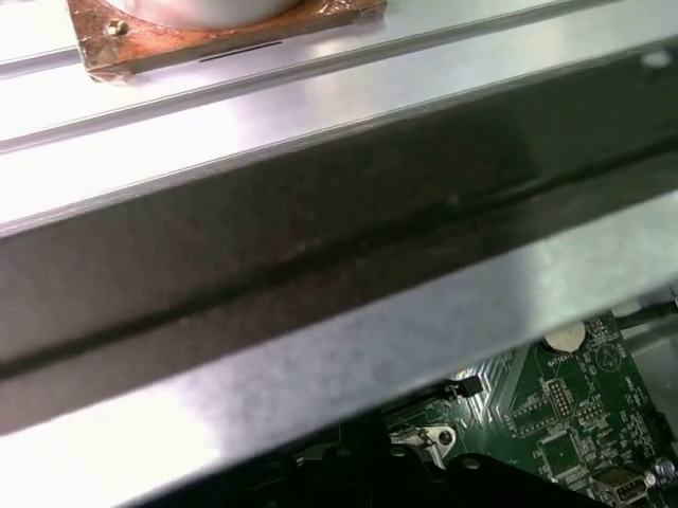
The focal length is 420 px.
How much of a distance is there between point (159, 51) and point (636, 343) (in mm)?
276

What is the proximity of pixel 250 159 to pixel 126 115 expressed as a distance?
2.53 inches

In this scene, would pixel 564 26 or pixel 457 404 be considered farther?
pixel 564 26

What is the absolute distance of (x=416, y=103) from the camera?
0.22 metres

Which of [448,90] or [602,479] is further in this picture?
[448,90]

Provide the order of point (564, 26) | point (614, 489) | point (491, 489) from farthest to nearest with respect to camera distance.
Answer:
point (564, 26), point (614, 489), point (491, 489)

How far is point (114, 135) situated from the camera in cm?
20.2

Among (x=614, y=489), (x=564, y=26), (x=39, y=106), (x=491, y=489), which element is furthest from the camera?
(x=564, y=26)

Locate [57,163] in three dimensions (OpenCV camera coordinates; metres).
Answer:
(-0.132, -0.045, 0.196)

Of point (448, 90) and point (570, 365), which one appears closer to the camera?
point (570, 365)

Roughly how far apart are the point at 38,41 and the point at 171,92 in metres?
0.07

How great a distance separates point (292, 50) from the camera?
22.0cm

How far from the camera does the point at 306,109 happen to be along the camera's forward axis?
0.21 m

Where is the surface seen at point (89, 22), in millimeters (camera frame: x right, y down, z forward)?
(-120, -114, 201)

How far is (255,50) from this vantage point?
0.715ft

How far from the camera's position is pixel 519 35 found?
0.23 m

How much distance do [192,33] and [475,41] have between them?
0.15 m

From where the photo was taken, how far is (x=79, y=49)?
0.653 ft

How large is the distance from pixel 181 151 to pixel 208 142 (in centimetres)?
1.3

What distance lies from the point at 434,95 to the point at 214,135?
11.6 centimetres

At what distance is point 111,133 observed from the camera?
202 mm

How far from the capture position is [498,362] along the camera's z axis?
0.18 meters

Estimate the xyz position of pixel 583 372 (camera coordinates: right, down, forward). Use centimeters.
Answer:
(11.0, 5.1, 18.5)
